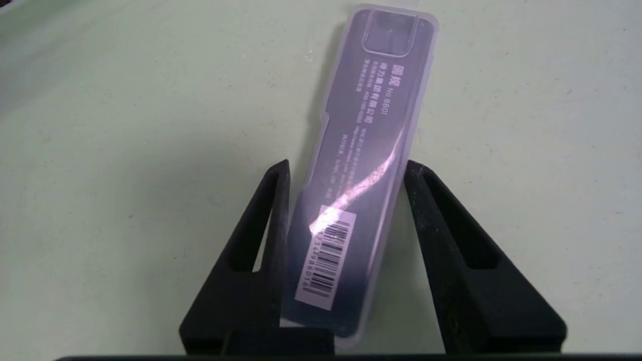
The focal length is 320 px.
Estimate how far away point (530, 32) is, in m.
0.128
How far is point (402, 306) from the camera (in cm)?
11.9
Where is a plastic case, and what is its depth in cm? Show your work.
Position in the image: (344, 207)
Endpoints: (312, 162), (400, 184)
Span in the image = sqrt((400 - 312)**2 + (184 - 162)**2) = 91 px
True span ~ 3.5 cm
Depth = focal length * true span / span in the image = 320 * 3.5 / 91 = 12.3 cm
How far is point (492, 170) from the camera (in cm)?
12.2
